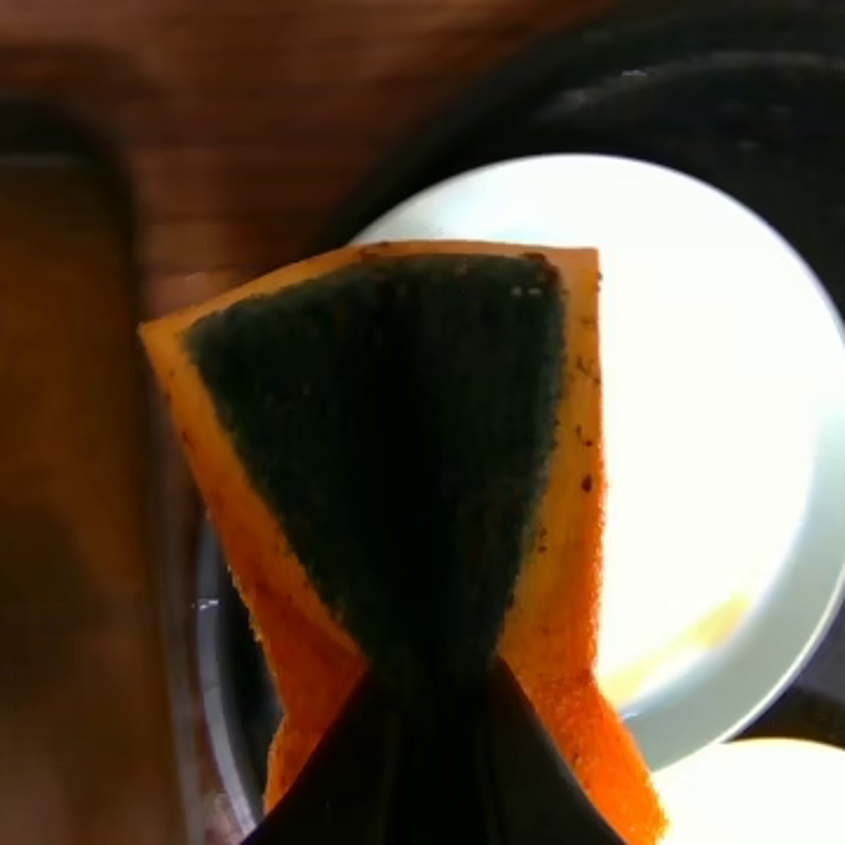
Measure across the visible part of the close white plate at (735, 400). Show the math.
Actual size: about 17.2 cm
Opposite edges: (532, 158), (806, 658)
Size in pixels = sqrt((806 - 532)^2 + (658 - 158)^2) = 570 px
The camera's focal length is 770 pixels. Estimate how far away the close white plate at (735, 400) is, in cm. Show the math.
Distance = focal length * actual size / size in pixels = 770 * 17.2 / 570 = 23.2 cm
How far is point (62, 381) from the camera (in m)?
0.208
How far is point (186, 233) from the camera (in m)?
0.211
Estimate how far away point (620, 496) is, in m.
0.236
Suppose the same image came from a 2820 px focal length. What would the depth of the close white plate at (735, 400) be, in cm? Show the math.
Distance = focal length * actual size / size in pixels = 2820 * 17.2 / 570 = 85.1 cm
